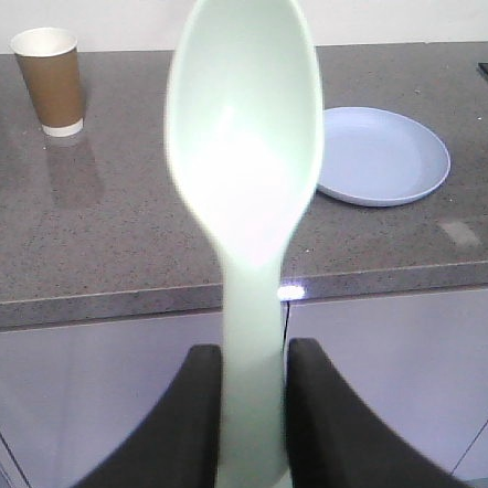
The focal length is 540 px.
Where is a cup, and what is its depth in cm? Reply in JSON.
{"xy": [45, 50], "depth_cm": 76.9}
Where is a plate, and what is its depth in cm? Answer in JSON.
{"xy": [384, 159], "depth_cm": 78.7}
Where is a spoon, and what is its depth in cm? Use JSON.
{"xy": [244, 135], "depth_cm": 15.4}
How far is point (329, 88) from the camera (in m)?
0.942
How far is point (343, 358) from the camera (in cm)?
77.1
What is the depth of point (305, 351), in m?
0.110
